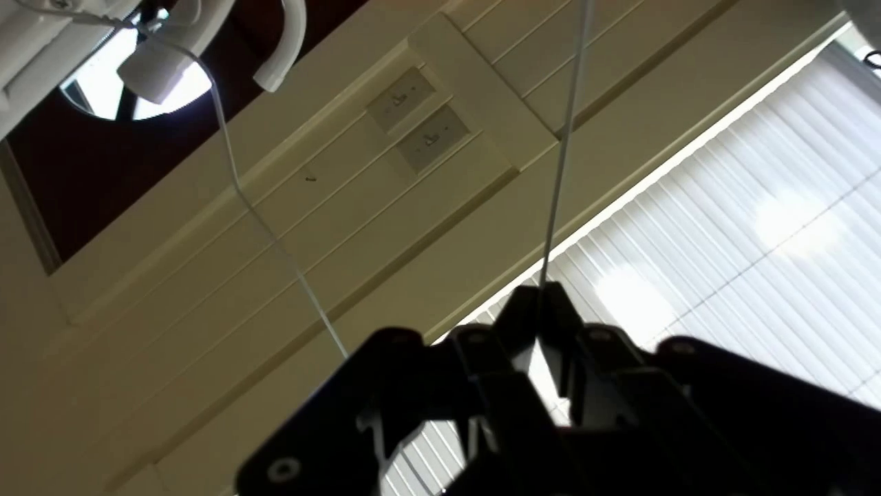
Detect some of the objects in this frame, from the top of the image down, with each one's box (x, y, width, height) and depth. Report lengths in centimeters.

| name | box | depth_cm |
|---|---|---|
| white curved tube | [254, 0, 53, 92] | 39.2 |
| white curved tube | [118, 0, 117, 104] | 18.4 |
| white vertical blind | [407, 43, 474, 450] | 72.3 |
| light switch plate | [367, 68, 69, 65] | 89.2 |
| light switch plate | [396, 105, 73, 69] | 86.3 |

